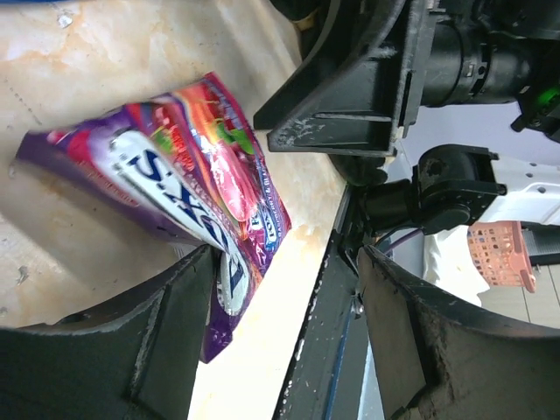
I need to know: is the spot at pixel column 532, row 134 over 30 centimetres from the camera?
Yes

